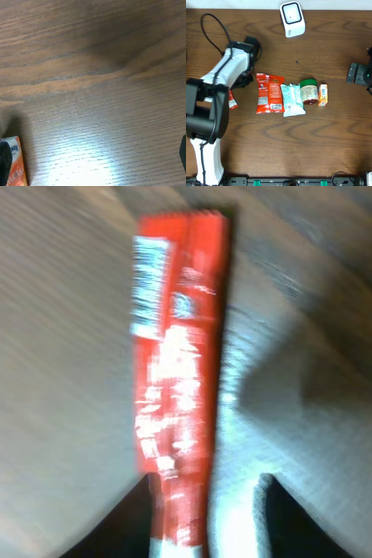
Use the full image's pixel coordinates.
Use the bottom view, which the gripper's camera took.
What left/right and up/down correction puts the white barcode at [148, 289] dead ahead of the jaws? Translate 19 millimeters to the left and 47 millimeters up.
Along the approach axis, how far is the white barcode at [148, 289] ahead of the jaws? 43 millimeters along the approach axis.
